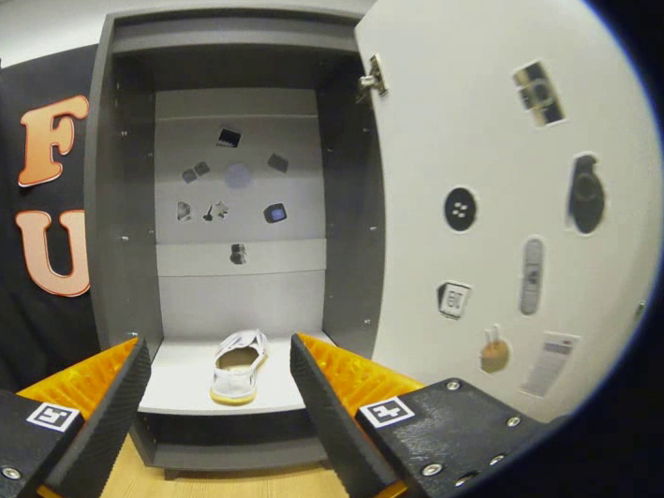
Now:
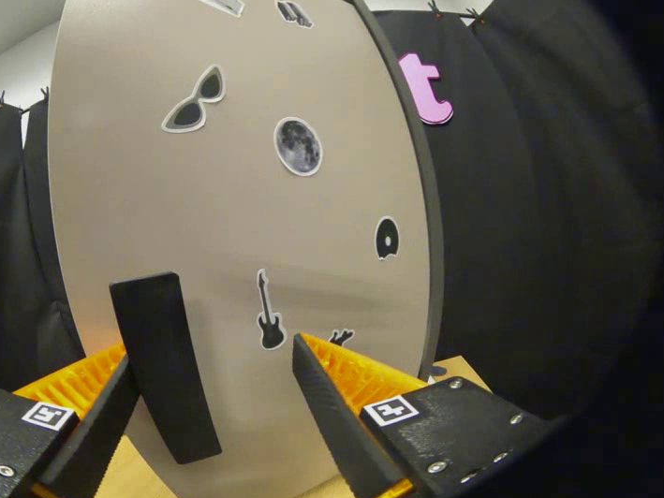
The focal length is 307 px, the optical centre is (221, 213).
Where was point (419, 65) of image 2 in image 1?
hidden
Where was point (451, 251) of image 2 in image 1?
hidden
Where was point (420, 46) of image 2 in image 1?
hidden
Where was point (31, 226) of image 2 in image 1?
out of view
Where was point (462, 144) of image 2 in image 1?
hidden
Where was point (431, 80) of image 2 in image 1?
hidden
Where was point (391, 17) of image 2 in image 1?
hidden
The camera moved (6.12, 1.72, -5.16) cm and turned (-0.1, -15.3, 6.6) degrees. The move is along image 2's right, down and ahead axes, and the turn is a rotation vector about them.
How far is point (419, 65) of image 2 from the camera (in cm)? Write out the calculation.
In image 1: hidden, so can't triangulate
Estimated depth ≈ 76.2 cm
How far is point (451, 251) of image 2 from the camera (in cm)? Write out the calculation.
In image 1: hidden, so can't triangulate
Estimated depth ≈ 75.5 cm
